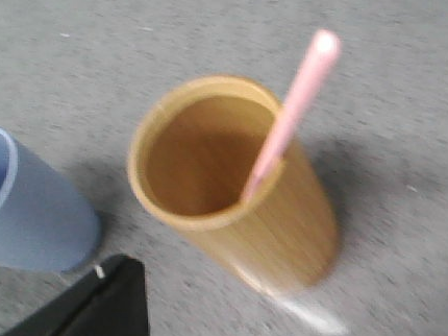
Looking at the image, how far left or right of the fingertips is the blue cup?
Answer:
left by 16.6 centimeters
Distance of the blue cup from the lens?
Answer:
31.7 centimeters
